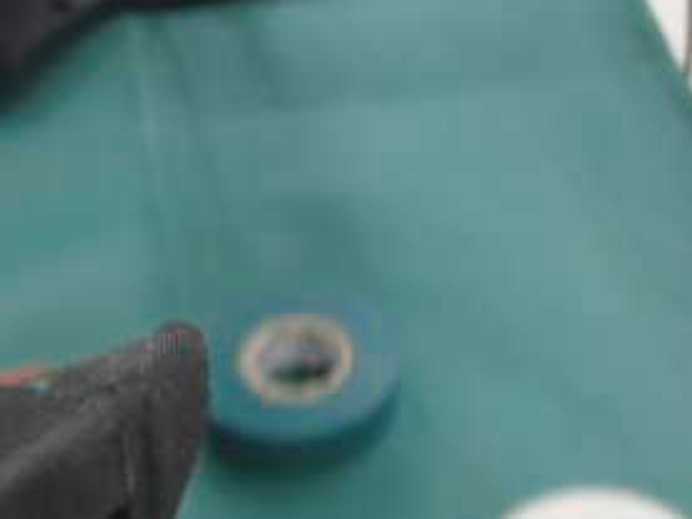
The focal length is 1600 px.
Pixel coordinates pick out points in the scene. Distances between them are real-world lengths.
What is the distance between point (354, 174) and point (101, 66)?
0.446ft

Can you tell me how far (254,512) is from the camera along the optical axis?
51.8cm

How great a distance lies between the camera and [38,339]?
582mm

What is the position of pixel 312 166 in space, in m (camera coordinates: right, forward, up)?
(-0.014, 0.656, 0.038)

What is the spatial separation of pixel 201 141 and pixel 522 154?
0.133 meters

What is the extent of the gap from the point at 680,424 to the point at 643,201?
12.4 centimetres

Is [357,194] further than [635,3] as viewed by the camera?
No

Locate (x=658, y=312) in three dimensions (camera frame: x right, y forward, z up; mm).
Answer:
(116, 585, -19)

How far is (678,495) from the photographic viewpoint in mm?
517

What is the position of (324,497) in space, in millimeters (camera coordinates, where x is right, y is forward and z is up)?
(-7, 521, -78)

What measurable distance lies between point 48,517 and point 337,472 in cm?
41.7

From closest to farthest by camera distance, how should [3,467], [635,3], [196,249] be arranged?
[3,467] < [196,249] < [635,3]

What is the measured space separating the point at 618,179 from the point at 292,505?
0.697ft

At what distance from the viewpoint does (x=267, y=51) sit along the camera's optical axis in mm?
721

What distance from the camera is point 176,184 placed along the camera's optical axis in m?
0.649

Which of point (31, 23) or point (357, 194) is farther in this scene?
point (31, 23)

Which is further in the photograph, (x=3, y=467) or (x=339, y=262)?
(x=339, y=262)

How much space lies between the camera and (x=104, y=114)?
0.687 m

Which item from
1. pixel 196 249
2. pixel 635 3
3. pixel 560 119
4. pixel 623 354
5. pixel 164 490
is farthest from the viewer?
pixel 635 3

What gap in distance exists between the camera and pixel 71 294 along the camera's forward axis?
60.0cm

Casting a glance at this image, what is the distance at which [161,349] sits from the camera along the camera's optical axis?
15.1 cm

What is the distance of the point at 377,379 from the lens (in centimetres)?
54.0

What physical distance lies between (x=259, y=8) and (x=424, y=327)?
0.229 m
